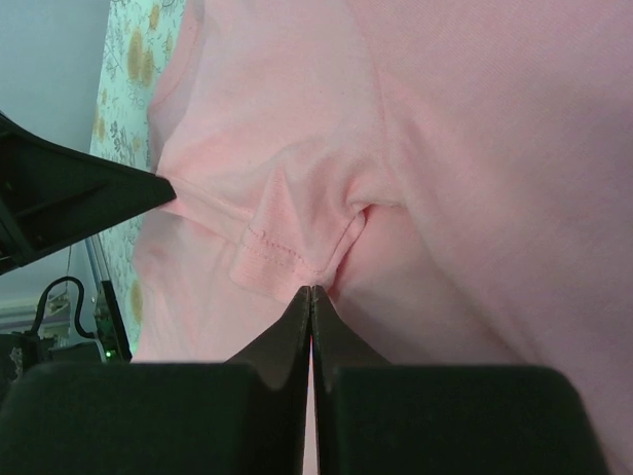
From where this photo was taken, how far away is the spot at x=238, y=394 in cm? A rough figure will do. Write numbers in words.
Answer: three centimetres
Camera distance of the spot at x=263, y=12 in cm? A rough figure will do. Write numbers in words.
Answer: eighteen centimetres
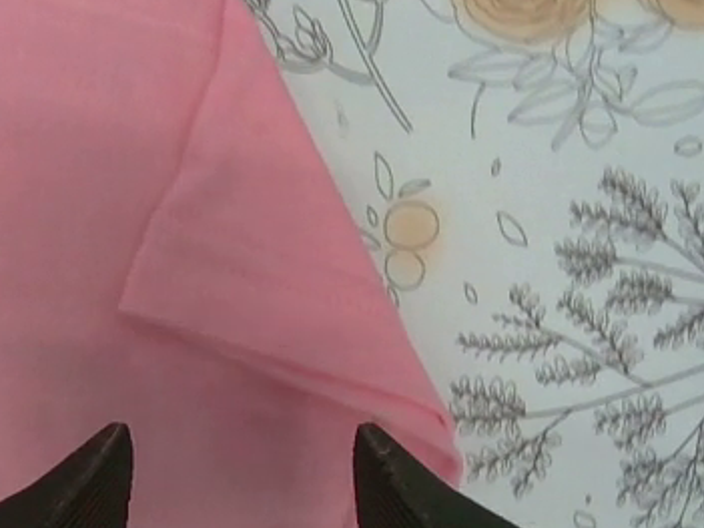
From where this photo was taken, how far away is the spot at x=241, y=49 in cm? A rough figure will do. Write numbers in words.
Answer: seventeen centimetres
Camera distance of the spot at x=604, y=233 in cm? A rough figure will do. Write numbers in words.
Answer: twenty centimetres
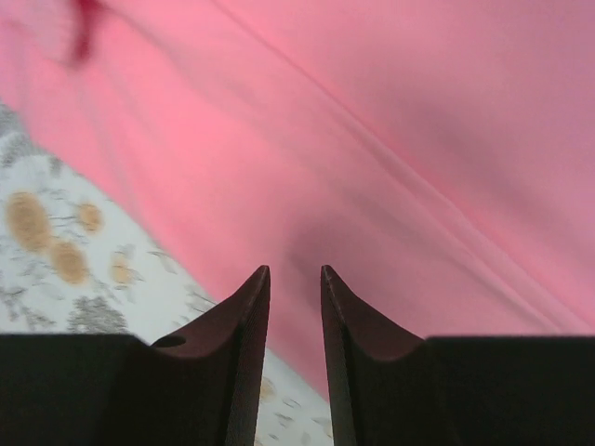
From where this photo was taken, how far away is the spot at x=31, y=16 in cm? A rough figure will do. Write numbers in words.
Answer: nineteen centimetres
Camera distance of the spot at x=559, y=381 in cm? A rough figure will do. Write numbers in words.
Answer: three centimetres
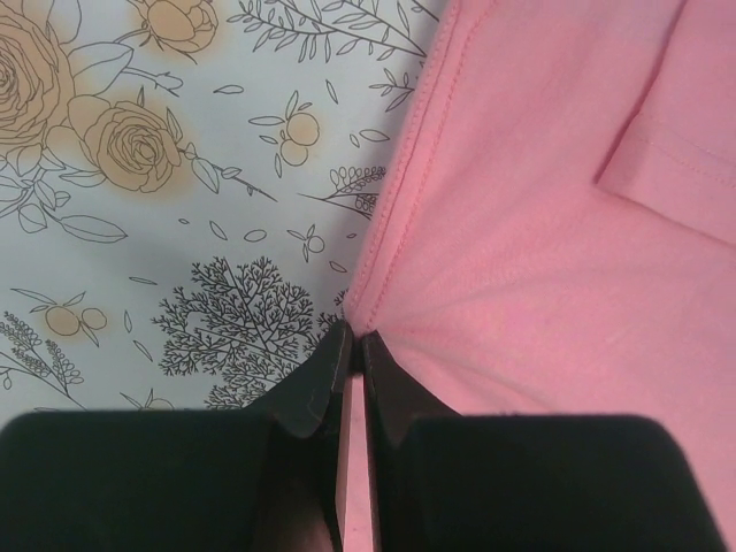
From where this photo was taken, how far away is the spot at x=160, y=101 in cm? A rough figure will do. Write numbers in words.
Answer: thirteen centimetres
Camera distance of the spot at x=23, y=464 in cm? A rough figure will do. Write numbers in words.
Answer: three centimetres
